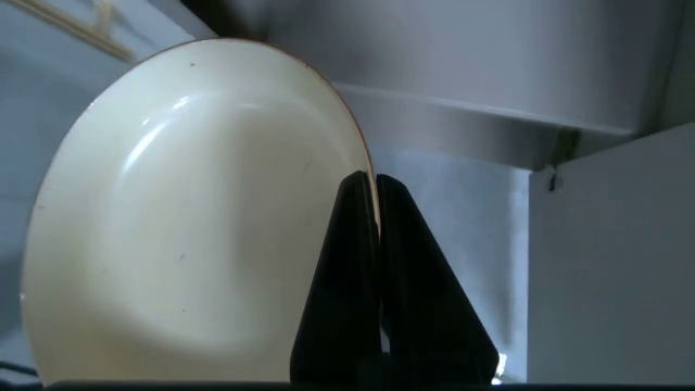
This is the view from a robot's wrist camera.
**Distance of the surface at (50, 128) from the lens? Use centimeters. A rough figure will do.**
60 cm.

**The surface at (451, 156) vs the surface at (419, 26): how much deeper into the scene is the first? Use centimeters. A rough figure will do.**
26 cm.

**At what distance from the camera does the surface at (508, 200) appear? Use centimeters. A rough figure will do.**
71 cm.

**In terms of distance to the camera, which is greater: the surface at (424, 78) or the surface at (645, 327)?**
The surface at (424, 78).

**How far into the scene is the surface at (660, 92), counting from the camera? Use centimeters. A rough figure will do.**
30 cm.

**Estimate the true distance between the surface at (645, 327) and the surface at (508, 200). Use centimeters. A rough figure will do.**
48 cm.

